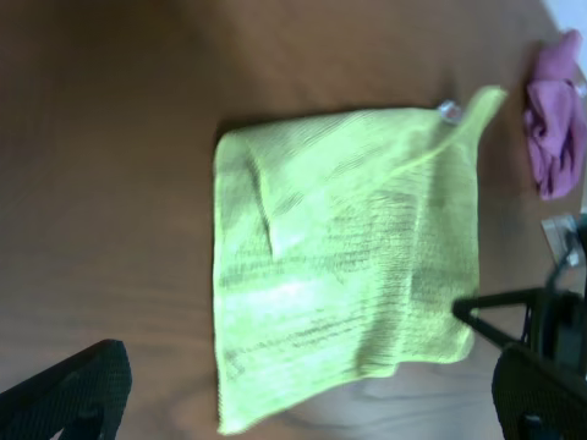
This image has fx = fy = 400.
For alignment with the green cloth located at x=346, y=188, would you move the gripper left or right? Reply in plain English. Right for the green cloth.
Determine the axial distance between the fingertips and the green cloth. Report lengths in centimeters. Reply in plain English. 23.4 cm in the pointing direction.
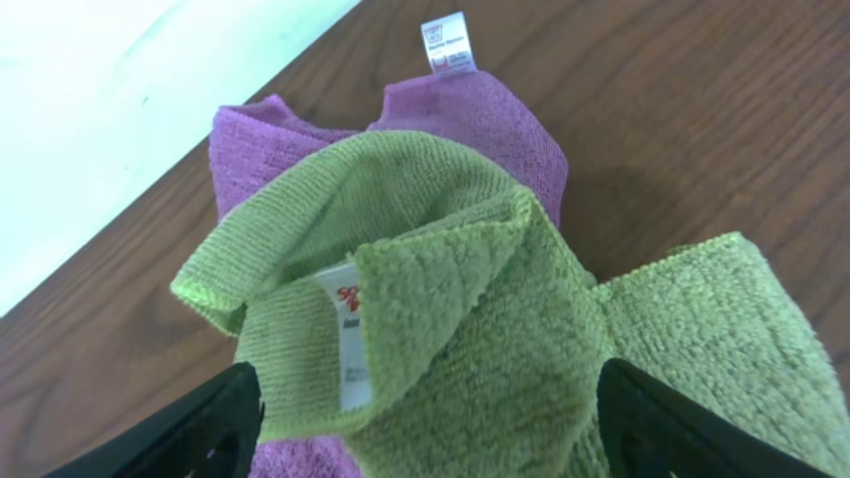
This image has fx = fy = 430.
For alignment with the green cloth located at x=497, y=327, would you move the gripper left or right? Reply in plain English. Right for the green cloth.
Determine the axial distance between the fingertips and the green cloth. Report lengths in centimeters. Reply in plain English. 1.7 cm in the pointing direction.
